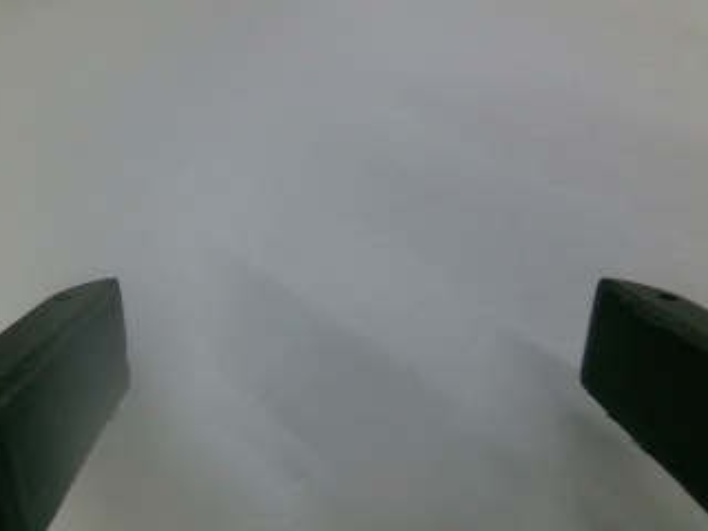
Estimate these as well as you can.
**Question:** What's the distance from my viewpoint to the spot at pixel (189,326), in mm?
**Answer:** I'd estimate 125 mm.

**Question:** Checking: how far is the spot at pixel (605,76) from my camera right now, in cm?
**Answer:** I'd estimate 14.8 cm.

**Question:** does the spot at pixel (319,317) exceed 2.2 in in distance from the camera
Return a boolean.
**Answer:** true

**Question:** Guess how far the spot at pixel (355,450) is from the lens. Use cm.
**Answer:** The depth is 10.9 cm.

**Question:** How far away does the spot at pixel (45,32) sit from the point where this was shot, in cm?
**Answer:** Around 18.4 cm.

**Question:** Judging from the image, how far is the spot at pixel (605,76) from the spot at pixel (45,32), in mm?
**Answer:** They're about 206 mm apart.

